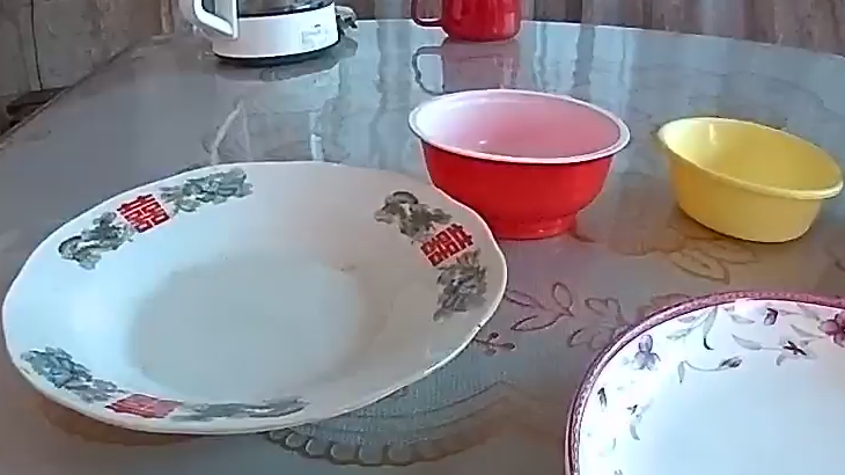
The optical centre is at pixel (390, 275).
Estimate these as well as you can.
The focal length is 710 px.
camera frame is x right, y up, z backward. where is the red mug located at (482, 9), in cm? (10.2, 32.4, -72.5)
